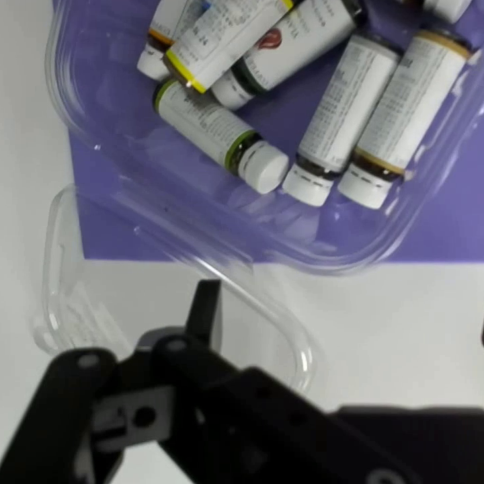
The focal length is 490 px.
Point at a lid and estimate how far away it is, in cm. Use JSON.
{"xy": [308, 187], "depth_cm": 23.4}
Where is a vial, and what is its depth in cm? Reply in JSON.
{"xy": [206, 123], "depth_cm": 24.1}
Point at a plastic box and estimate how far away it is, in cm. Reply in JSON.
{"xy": [329, 239], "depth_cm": 25.8}
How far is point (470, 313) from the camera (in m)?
0.238
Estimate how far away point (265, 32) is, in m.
0.223
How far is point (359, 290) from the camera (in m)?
0.257
